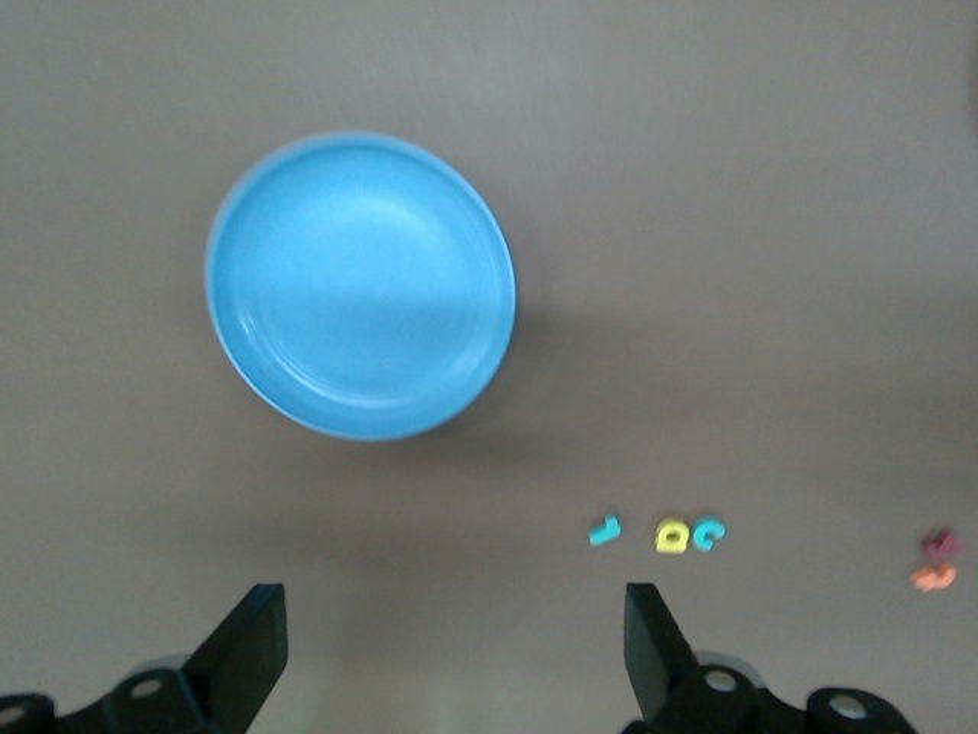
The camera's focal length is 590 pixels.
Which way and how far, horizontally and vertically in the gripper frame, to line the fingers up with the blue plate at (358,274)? left 8.1 centimeters, up 10.8 centimeters
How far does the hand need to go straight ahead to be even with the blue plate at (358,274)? ~24.3 centimeters
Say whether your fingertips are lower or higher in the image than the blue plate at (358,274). lower
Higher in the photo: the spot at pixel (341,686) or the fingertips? the fingertips
